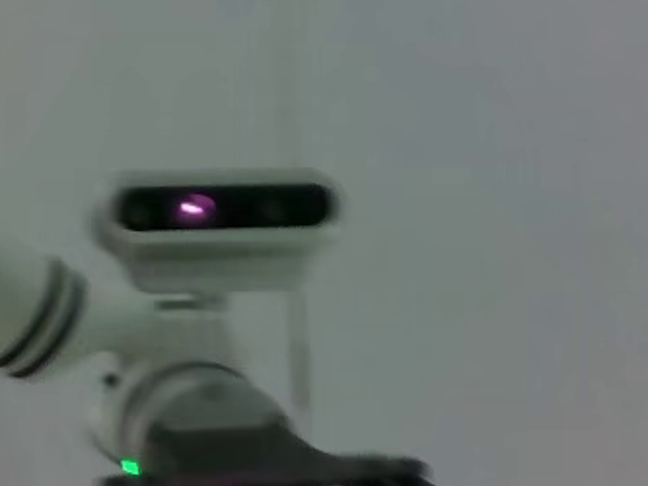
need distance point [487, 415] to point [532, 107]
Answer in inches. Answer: Looks like 7.6 in.
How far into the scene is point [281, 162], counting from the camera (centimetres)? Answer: Its depth is about 72.4 cm.
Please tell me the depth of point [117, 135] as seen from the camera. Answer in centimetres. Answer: 70.6 cm or so.
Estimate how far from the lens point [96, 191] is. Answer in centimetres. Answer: I'd estimate 70.7 cm.
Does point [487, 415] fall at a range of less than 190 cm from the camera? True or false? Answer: True
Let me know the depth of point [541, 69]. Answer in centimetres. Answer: It's about 74.1 cm away.
